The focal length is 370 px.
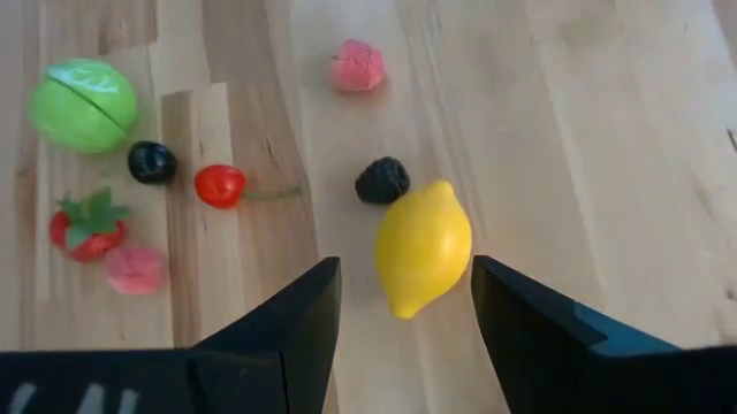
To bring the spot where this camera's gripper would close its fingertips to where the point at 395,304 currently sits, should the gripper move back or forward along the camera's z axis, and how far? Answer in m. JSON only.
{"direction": "forward", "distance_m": 0.054}

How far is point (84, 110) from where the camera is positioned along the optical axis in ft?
0.639

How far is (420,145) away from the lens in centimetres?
19.8

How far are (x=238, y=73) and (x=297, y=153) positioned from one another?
65mm

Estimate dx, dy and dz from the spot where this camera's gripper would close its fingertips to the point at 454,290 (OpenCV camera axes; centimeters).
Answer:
(2.8, 2.2, 7.5)

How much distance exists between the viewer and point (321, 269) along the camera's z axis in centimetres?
9.4

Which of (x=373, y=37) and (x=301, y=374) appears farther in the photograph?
(x=373, y=37)

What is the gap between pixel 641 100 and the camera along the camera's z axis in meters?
0.186

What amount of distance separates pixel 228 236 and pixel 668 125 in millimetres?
233

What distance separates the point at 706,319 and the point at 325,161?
0.196 metres

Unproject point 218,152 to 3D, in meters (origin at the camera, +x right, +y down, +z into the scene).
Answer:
(-0.091, -0.032, 0.216)

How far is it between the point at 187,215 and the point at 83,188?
73 mm

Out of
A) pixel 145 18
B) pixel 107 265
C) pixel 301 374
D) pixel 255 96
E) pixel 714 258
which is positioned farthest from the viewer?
pixel 145 18

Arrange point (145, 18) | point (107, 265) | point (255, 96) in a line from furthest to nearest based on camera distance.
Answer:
point (145, 18), point (255, 96), point (107, 265)

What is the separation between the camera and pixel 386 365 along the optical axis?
18.3 cm

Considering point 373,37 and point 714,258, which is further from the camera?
point 373,37

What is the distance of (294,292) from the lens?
0.261 ft

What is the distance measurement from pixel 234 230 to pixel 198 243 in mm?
22

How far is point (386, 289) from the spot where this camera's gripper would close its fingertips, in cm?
5.9

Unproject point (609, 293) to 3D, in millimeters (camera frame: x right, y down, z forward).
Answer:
(110, 41, 175)

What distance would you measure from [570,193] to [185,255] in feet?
0.676

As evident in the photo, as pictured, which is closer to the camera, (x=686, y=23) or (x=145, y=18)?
(x=686, y=23)

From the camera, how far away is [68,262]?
0.715 ft

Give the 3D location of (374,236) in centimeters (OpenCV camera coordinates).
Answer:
(0.0, 1.5, 19.4)

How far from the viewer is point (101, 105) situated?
7.79 inches

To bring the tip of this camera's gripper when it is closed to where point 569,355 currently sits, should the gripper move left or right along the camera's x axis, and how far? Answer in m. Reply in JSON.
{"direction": "right", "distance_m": 0.022}

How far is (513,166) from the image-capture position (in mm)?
190
